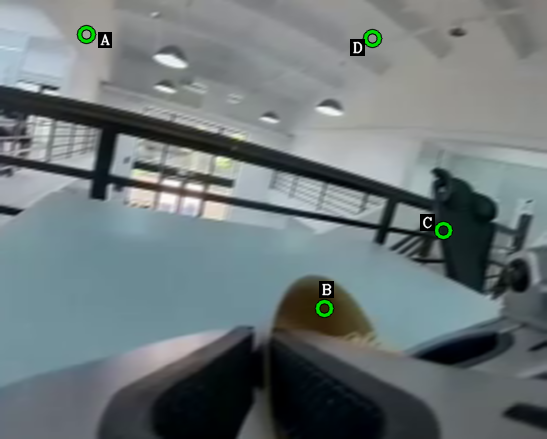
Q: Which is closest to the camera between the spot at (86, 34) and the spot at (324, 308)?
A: The spot at (324, 308) is nearer.
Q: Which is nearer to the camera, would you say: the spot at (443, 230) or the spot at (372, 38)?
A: I'd say the spot at (443, 230).
